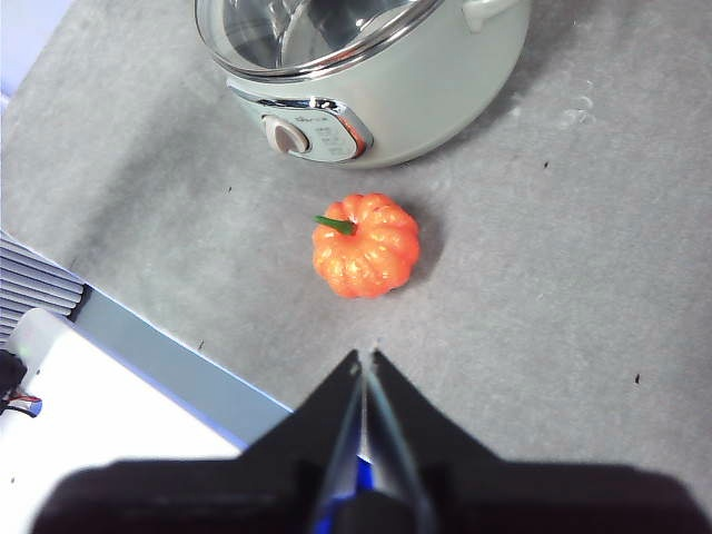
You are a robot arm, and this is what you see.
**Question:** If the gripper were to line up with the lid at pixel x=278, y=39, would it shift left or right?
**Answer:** left

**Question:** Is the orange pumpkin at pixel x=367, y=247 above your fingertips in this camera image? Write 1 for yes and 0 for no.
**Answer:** 1

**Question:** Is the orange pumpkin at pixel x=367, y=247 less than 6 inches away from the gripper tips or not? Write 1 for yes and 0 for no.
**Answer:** 0

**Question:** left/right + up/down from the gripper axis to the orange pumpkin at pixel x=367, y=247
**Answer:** right 0.3 centimeters / down 4.7 centimeters

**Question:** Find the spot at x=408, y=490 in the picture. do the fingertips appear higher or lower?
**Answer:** higher

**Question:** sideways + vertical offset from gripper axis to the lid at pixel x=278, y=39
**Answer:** left 7.9 centimeters / up 9.9 centimeters

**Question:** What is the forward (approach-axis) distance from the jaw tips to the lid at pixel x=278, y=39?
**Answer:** approximately 39.9 centimeters

